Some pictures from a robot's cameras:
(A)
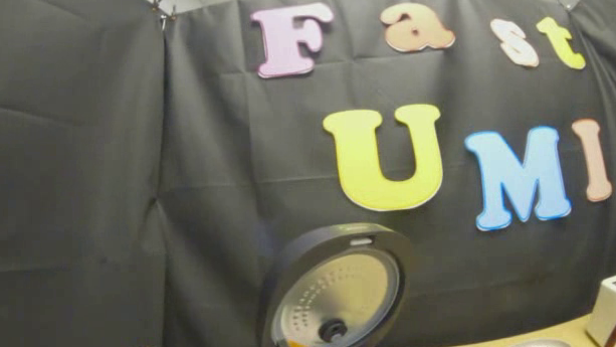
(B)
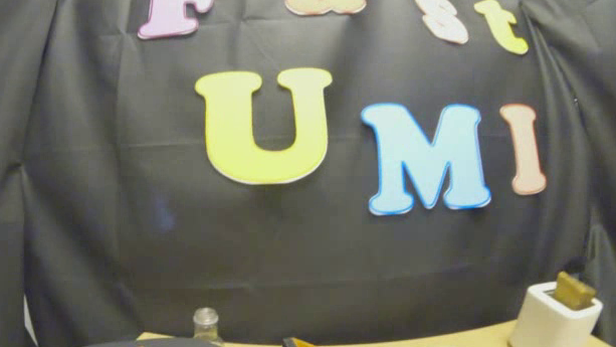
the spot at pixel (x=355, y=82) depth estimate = 83.9 centimetres
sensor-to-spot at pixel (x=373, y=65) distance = 85.4 centimetres
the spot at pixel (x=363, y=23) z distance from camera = 87.9 centimetres
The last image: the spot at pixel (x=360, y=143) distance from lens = 81.3 centimetres
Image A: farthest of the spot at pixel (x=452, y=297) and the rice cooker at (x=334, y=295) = the spot at pixel (x=452, y=297)
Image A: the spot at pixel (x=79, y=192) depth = 63.8 centimetres
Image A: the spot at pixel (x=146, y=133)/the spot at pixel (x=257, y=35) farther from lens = the spot at pixel (x=257, y=35)
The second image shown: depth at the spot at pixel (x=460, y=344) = 59.4 centimetres
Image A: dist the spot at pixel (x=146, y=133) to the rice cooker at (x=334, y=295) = 82.9 centimetres
